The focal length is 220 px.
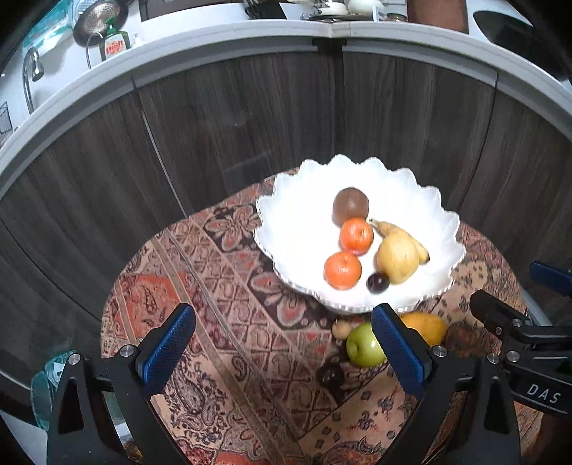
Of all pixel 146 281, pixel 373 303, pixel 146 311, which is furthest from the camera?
pixel 146 281

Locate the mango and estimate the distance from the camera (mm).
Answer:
(427,327), 186 mm

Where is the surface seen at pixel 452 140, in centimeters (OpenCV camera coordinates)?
(31.1, -18.7, 28.4)

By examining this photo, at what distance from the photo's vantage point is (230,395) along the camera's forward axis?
188mm

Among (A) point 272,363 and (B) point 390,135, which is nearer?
(A) point 272,363

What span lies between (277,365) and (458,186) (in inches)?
17.30

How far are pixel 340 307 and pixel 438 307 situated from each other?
162mm

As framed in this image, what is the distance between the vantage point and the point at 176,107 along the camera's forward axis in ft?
1.009

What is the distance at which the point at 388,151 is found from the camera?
0.431 meters

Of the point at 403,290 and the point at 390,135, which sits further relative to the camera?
the point at 390,135

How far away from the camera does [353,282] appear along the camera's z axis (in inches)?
9.63

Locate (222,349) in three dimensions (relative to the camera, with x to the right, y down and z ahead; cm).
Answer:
(-7.1, 12.3, 22.8)

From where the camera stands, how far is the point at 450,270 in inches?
7.80

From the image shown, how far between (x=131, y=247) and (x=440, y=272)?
1.870 feet

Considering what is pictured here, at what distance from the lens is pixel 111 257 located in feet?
1.277

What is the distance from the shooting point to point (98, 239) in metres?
0.346

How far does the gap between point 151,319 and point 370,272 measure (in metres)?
0.306

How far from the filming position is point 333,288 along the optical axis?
25.7cm

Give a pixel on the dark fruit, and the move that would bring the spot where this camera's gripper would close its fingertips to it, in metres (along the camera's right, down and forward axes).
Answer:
(330, 375), offset (0.047, 0.095, 0.054)
